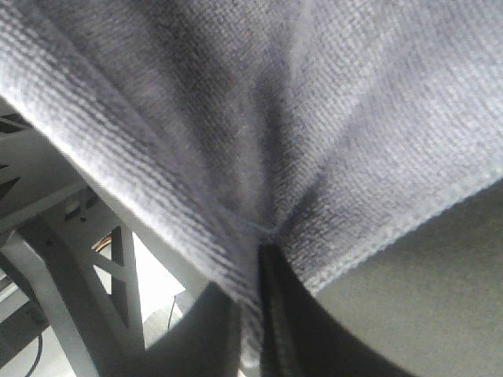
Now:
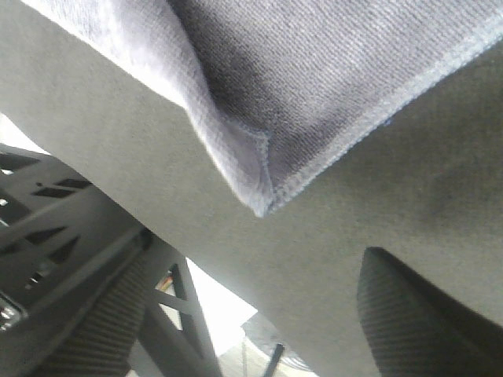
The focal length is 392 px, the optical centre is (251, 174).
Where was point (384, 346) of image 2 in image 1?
on the gripper
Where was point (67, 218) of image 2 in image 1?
[10, 157]
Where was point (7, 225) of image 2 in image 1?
out of view
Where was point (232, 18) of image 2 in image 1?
out of view
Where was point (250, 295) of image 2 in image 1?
[189, 284]
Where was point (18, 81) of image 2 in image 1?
out of view
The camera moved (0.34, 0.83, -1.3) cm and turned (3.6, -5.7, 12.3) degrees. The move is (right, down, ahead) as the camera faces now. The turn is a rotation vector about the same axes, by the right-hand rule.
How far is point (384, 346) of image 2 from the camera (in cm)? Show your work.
Same point in image 1: it moves with the camera, so can't triangulate
Depth by eye ≈ 10.3 cm
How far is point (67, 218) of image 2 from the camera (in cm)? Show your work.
Same point in image 1: (10, 157)
Lens distortion: small
Corrected for the turn = (10, 157) rotated by (-3.6, 5.7, -12.3) degrees = (64, 227)
Parallax in y = 227 − 218 = 9 px, too small to triangulate
Depth by eye ≈ 44.1 cm
